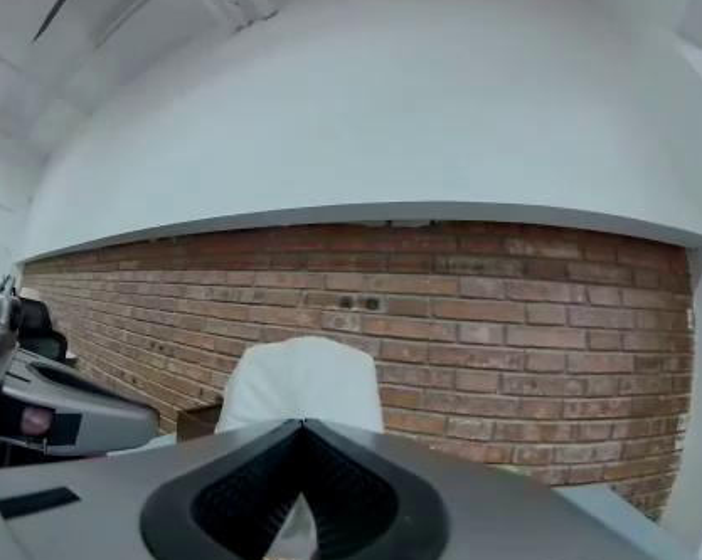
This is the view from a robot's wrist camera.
range pixel (194, 189) to the tissue at (300, 384) (cm):
92.6
depth reading for the tissue at (300, 384) (cm):
11.5
pixel (281, 216) depth value (cm):
70.1
estimated depth of pixel (194, 327) (cm):
79.4
